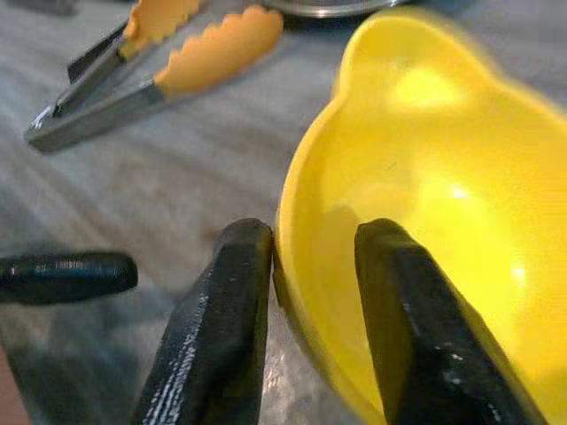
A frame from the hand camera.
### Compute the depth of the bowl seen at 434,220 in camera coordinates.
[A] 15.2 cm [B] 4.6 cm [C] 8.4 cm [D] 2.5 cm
A

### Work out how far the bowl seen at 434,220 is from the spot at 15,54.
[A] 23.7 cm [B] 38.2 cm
B

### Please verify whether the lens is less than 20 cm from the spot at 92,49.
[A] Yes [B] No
B

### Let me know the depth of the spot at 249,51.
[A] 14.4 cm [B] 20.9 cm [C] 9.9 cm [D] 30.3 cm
B

